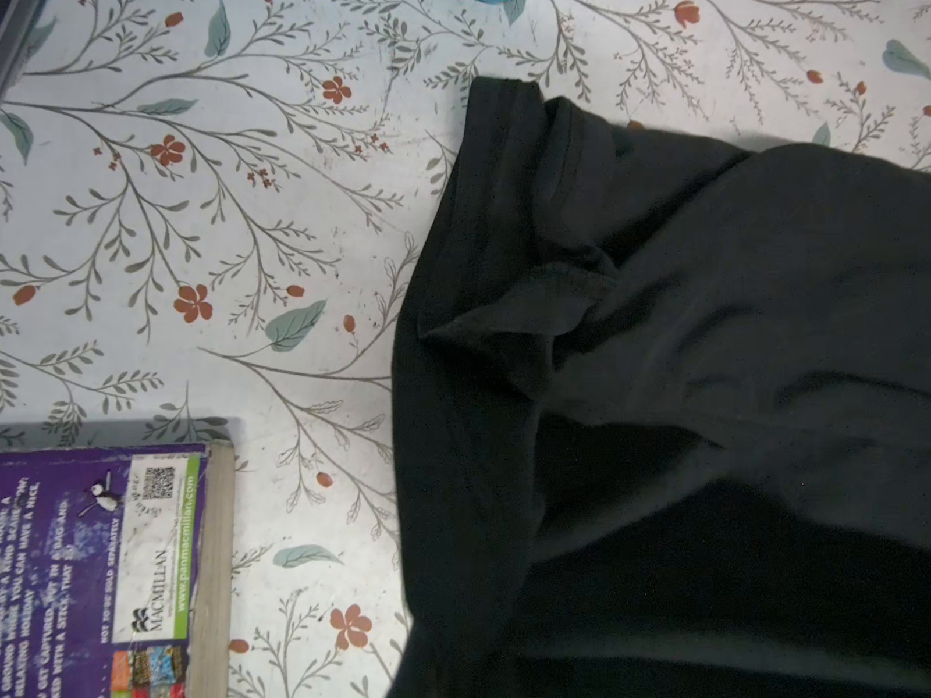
**If you had to point to where the purple book at (x=51, y=592) isn't, would you point right or left of centre?**
right

**Gust hitting the purple book at (x=51, y=592) on its centre-facing side: would it move left or right in the photo?**
left

**If the photo were rotated a quarter turn clockwise, would the black cloth at (x=703, y=338) end up nearer the top or bottom?**
bottom

